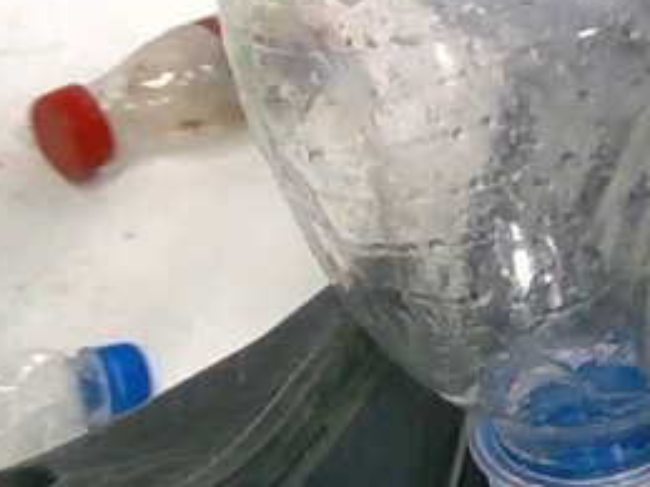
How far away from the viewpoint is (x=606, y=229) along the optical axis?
0.091 meters

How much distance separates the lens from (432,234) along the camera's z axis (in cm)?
9.3

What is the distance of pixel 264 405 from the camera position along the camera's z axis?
9.7 centimetres

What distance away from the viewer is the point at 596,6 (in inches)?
3.12

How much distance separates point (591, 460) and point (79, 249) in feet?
1.428

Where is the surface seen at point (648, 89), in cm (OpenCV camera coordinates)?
(2.5, -1.2, 8.3)

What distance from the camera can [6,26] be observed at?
595 millimetres

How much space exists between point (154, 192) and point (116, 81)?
0.055 meters

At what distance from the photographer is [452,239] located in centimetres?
9.3

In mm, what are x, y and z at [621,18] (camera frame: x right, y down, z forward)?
(22, -17, 80)

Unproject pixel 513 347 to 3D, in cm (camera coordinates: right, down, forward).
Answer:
(1.7, 0.9, 9.9)

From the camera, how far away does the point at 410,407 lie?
0.134 meters

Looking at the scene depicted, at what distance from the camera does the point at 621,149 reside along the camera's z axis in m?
0.086

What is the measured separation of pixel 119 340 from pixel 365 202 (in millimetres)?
399

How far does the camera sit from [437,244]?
0.094 m
